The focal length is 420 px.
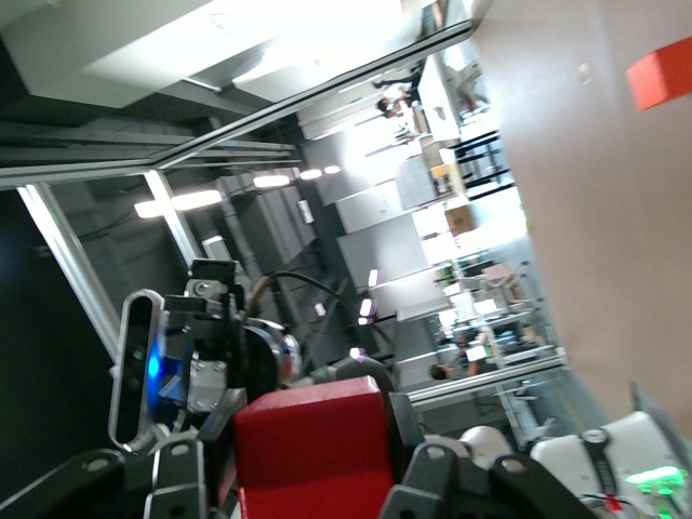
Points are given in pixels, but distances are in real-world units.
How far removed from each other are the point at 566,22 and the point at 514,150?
581mm

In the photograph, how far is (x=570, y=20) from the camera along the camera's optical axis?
0.635m

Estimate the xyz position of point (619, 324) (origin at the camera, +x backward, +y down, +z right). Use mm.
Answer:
(-848, 130, 553)

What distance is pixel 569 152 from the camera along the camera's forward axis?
0.818m

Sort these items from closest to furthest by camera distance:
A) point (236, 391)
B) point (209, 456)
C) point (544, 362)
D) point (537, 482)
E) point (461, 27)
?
point (537, 482) → point (209, 456) → point (236, 391) → point (461, 27) → point (544, 362)

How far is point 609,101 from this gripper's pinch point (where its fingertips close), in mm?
656

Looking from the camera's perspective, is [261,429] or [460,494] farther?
[261,429]

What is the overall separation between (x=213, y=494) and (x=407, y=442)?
5.9 centimetres

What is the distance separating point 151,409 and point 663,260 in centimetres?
67.5

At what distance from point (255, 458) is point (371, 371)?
149mm

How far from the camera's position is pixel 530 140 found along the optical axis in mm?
1030

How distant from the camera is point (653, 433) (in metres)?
0.793

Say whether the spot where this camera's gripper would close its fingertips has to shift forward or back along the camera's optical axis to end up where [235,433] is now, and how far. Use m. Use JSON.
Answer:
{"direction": "back", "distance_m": 0.028}

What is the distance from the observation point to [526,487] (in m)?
0.099

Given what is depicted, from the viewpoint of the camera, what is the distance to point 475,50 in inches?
50.12

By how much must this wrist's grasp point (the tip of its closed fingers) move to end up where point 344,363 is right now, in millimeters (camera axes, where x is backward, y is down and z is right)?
(-115, 9, 8)

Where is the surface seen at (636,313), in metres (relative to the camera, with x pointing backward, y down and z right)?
(-0.747, 0.093, 0.518)

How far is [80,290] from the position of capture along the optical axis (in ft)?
3.344

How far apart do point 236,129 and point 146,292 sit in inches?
46.61

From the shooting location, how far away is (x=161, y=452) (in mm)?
112

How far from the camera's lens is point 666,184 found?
532 mm

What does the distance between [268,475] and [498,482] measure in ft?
0.231

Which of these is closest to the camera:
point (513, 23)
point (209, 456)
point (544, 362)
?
point (209, 456)

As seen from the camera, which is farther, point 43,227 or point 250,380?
point 43,227

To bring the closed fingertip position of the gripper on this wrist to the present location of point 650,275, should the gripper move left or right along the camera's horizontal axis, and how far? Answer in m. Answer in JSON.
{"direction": "right", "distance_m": 0.485}

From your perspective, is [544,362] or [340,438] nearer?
[340,438]

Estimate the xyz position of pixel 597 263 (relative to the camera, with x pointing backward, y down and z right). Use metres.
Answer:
(-0.858, 0.004, 0.513)
